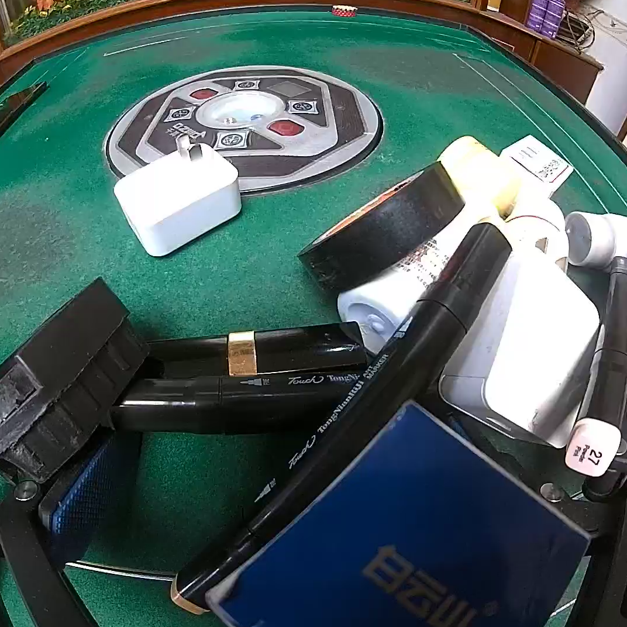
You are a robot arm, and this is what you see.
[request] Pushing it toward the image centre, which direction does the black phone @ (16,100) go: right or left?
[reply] Right
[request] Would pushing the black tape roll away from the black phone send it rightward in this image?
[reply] Yes
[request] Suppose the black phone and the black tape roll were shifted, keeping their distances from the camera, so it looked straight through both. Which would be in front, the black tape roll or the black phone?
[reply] The black tape roll
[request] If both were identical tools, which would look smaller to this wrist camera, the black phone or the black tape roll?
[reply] The black phone
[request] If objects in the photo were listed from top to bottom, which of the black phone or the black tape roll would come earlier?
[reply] The black phone
